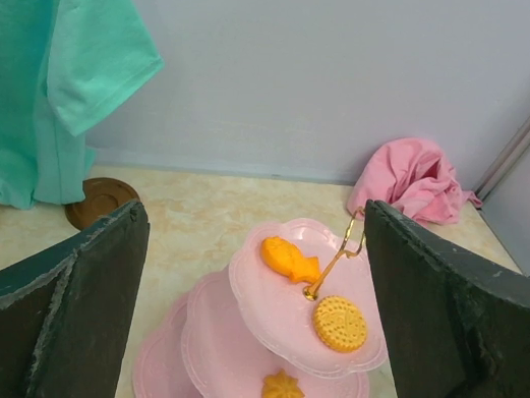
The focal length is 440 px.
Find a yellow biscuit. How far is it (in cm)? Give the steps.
Pixel: (339, 321)
Edges: (319, 303), (361, 346)
Size in the image = √((361 − 319)² + (346 − 303)²) = 60 px
Real size ≈ 4.7 cm
Depth = focal length × real size ÷ size in the image = 440 × 4.7 ÷ 60 = 34.5 cm
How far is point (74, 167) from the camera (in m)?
0.56
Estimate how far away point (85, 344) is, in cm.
9.5
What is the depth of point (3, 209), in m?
0.61
